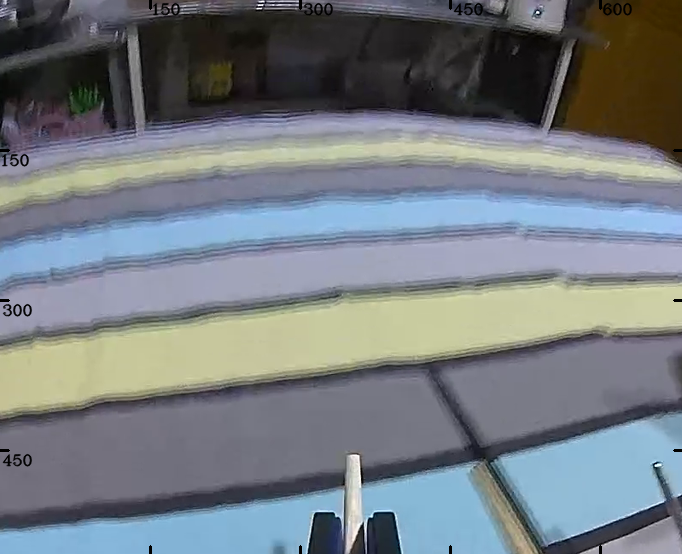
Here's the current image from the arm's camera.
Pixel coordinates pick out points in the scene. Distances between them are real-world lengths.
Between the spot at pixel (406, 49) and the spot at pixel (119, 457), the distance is 145.2 centimetres.
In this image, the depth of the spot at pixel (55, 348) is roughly 23.3 centimetres.
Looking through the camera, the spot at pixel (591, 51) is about 125.3 centimetres away.
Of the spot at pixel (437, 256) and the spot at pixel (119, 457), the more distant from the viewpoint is the spot at pixel (437, 256).
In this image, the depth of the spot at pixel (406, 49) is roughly 141.1 centimetres.
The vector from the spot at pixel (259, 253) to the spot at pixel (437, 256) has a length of 10.4 centimetres.
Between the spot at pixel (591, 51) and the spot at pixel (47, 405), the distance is 150.4 centimetres.
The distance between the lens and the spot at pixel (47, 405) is 20.5 centimetres.
